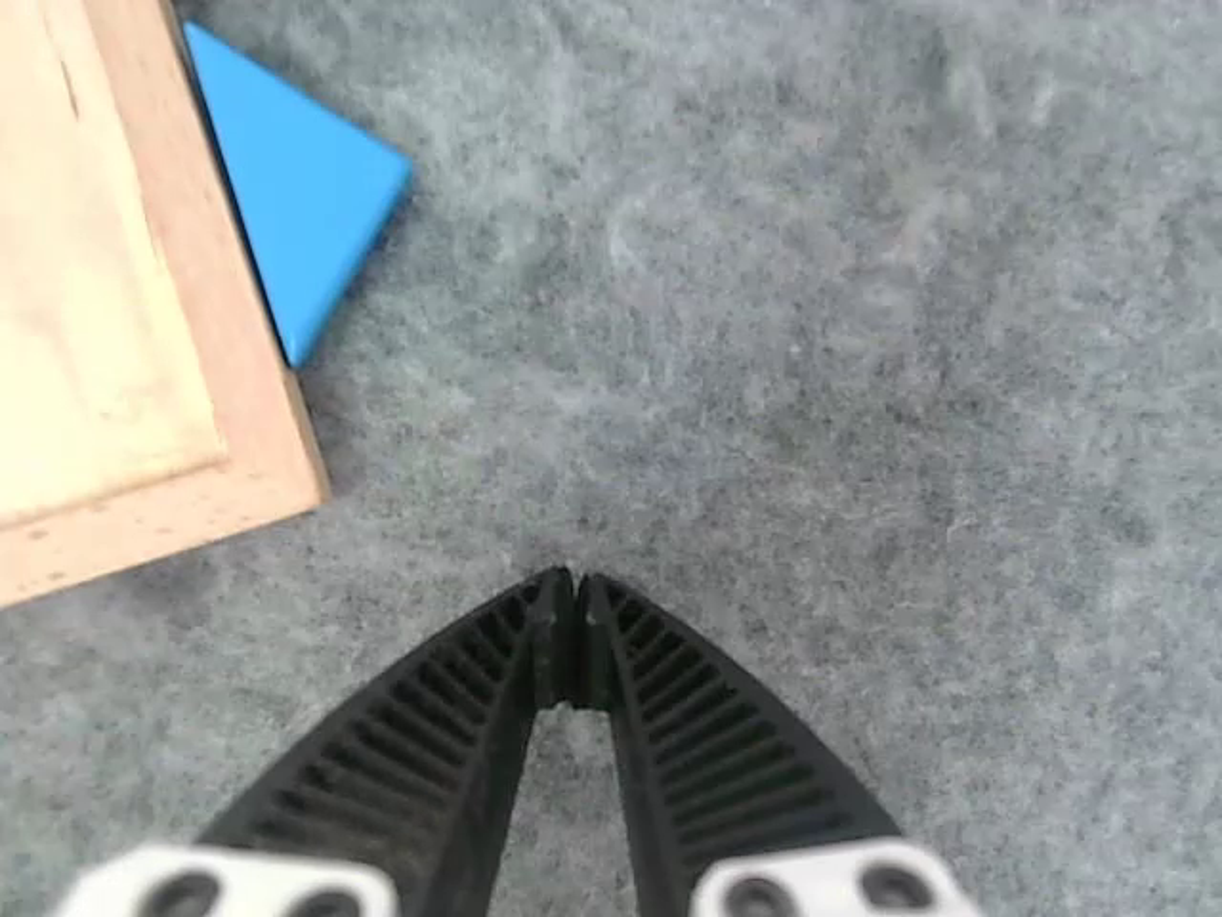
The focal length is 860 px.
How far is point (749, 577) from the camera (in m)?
0.141
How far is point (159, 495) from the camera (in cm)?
12.1
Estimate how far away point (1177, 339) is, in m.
0.156
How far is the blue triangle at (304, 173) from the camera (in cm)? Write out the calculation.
True size ≈ 2.3 cm
Edge pixels: (235, 196), (389, 147)
Size in the image = sqrt((389 - 235)^2 + (196 - 147)^2) = 162 px
Distance from the camera = focal length * true size / size in the image = 860 * 2.3 / 162 = 12.2 cm
